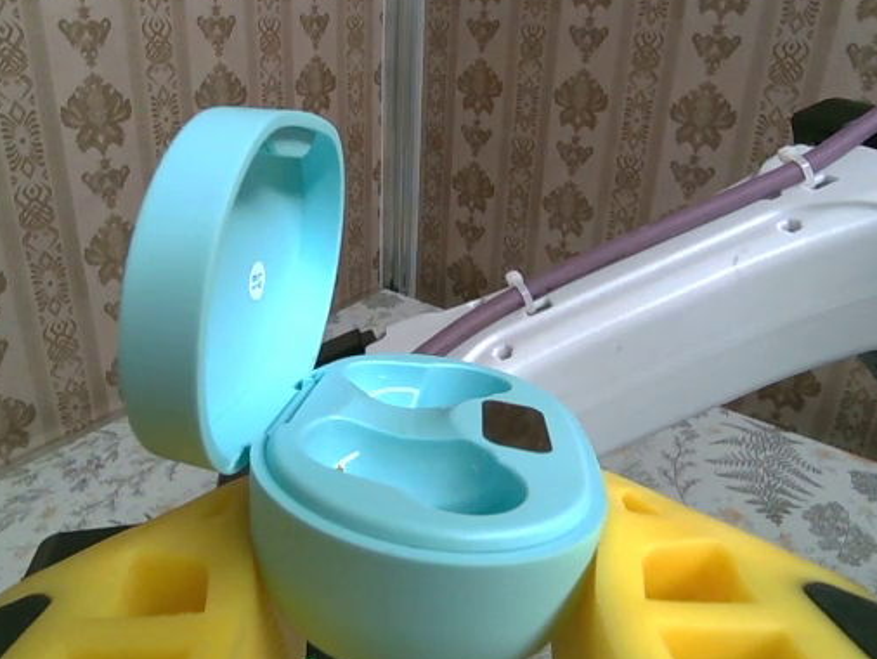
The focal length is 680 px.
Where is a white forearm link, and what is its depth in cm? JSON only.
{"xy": [753, 300], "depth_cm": 19.8}
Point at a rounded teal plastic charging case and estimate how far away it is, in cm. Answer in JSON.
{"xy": [430, 543], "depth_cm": 5.8}
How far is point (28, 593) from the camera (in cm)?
6.2
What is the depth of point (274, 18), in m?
0.76
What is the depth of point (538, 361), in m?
0.20
